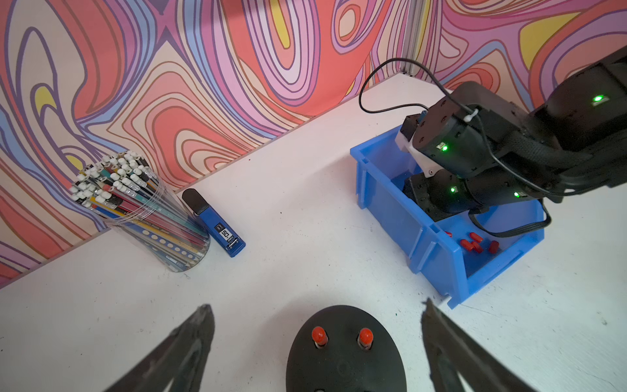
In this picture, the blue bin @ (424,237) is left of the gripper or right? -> right
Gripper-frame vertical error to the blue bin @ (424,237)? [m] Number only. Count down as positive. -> 0.083
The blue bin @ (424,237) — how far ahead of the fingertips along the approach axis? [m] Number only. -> 0.160
